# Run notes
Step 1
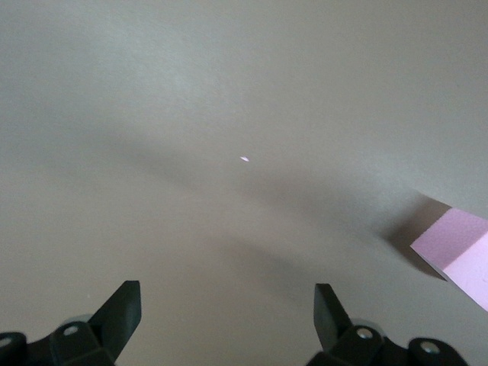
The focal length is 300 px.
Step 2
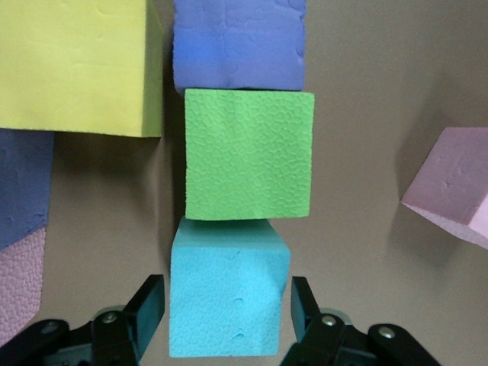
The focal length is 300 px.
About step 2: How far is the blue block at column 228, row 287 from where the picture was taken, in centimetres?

13.4 cm

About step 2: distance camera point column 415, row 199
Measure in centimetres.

20.6 cm

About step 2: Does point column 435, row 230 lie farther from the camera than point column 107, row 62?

yes

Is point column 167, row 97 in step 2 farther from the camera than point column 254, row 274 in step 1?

no

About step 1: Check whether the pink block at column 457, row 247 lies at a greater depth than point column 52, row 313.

no

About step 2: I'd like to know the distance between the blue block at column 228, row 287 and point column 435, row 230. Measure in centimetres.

18.1 cm

